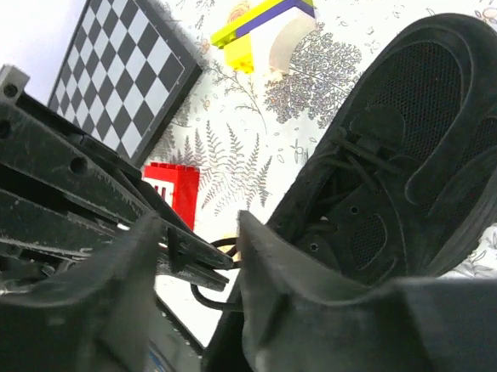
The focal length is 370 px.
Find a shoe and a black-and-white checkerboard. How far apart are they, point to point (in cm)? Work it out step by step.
Shoe: pixel (396, 198), depth ≈ 19.7 cm
Black-and-white checkerboard: pixel (129, 70), depth ≈ 49.6 cm
Gap across the image ≈ 25.2 cm
Depth gap = 49.6 - 19.7 = 29.9 cm
Straight-line distance = sqrt(gap across the image^2 + depth gap^2) = sqrt(25.2^2 + 29.9^2) = 39.1 cm
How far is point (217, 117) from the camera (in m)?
0.399
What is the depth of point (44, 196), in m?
0.153
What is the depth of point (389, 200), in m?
0.198
